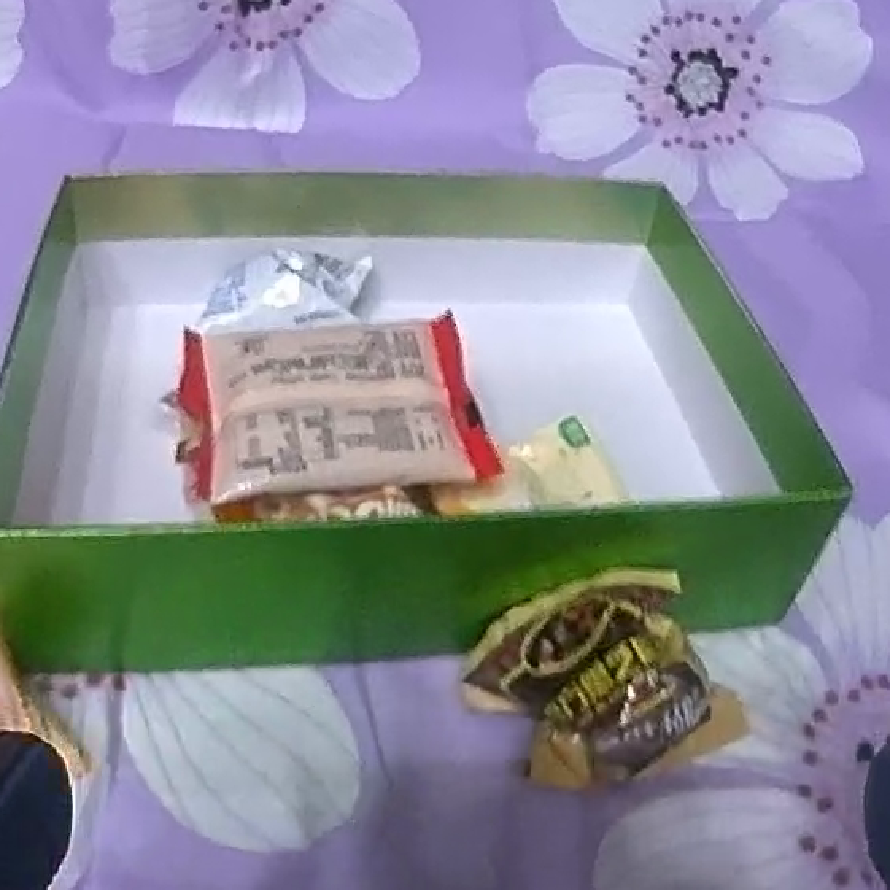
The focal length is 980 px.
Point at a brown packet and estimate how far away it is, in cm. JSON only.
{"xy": [604, 671], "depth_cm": 26.5}
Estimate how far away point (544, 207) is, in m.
0.43
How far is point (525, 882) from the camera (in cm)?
25.9
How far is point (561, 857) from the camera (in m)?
0.27
